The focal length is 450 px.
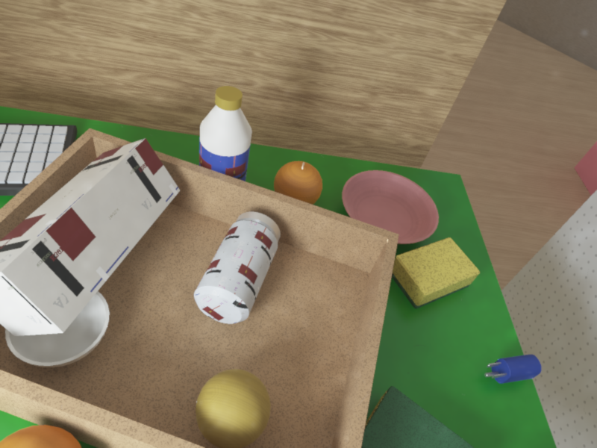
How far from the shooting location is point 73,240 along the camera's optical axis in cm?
39.7

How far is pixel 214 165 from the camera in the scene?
1.781 feet

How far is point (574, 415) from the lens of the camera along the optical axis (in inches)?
30.89

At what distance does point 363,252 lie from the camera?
1.809 ft

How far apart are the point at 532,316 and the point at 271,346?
679 mm

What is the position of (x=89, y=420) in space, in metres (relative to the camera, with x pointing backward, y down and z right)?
(-0.339, 0.149, -0.158)

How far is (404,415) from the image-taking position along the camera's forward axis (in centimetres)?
43.4

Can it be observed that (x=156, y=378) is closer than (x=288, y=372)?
Yes

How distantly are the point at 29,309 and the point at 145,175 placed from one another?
18.0 centimetres

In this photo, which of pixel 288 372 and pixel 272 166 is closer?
pixel 288 372

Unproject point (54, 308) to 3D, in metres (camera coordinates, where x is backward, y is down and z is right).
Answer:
(-0.373, 0.070, -0.203)

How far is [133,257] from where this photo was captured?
525mm

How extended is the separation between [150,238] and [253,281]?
15.9 cm

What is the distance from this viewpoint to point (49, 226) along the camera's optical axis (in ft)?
1.25

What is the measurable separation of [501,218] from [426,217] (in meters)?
1.16

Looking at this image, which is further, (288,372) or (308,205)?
(308,205)

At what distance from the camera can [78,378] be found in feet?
1.40
